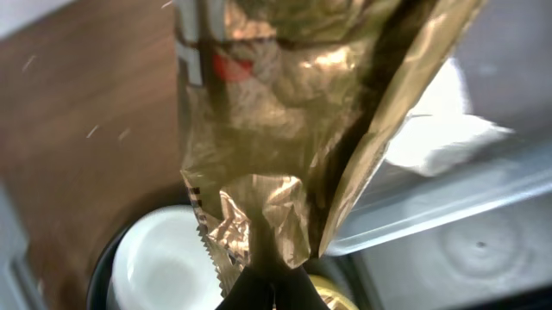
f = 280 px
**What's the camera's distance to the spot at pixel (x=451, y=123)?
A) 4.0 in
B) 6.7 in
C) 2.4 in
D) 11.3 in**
D

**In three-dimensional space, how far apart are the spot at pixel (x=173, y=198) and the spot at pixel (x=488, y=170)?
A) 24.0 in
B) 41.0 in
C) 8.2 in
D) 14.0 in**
D

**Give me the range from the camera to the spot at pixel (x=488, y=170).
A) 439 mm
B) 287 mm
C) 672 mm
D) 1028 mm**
B

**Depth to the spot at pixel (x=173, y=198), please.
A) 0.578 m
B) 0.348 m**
B

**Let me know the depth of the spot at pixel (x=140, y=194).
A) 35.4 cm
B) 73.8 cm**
A

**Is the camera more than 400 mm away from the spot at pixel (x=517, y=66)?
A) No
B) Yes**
A

